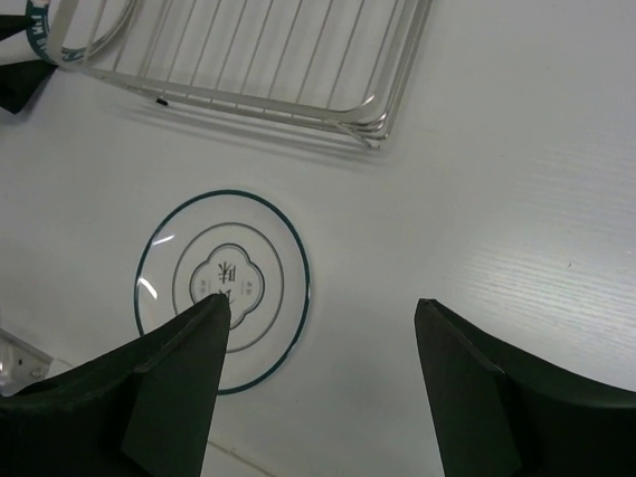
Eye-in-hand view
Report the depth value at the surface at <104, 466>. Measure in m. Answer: 0.067 metres
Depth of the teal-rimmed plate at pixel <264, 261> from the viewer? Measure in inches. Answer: 15.3 inches
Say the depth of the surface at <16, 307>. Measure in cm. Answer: 49.5 centimetres
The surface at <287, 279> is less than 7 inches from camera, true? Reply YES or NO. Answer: NO
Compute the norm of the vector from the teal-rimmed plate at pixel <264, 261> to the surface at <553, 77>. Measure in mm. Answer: 275 millimetres
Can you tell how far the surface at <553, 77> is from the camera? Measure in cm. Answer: 32.9 centimetres
